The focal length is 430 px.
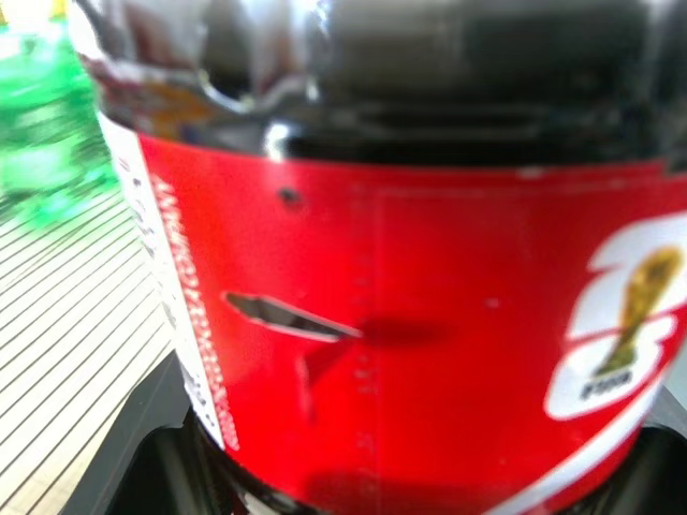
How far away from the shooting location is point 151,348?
313 millimetres

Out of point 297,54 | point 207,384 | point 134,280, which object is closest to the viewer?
point 297,54

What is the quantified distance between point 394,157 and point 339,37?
0.01 meters

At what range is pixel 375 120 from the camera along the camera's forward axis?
41 millimetres

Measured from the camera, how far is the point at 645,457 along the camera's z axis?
0.206 ft

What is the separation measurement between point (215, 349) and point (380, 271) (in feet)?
0.09

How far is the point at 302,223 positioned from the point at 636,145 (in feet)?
0.11

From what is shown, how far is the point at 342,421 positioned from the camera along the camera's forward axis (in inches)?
2.14

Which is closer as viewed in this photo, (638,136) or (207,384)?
(638,136)

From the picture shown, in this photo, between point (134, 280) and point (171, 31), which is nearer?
point (171, 31)

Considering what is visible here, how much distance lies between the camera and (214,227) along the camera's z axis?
0.05 m

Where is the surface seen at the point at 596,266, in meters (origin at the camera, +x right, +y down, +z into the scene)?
(0.028, 0.001, 0.046)

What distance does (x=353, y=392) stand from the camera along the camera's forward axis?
0.170 ft

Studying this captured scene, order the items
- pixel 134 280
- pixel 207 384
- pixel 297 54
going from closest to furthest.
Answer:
1. pixel 297 54
2. pixel 207 384
3. pixel 134 280

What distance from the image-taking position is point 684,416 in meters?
0.06

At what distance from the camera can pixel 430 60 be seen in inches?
1.45

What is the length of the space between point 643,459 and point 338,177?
0.209ft

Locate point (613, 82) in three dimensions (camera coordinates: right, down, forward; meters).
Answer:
(0.023, -0.015, 0.036)

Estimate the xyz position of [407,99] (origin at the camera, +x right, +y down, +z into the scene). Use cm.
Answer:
(0.6, -1.5, 4.0)

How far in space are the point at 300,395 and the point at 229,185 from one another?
0.091ft

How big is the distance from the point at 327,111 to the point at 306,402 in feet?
0.12

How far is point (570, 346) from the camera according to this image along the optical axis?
5.1 centimetres
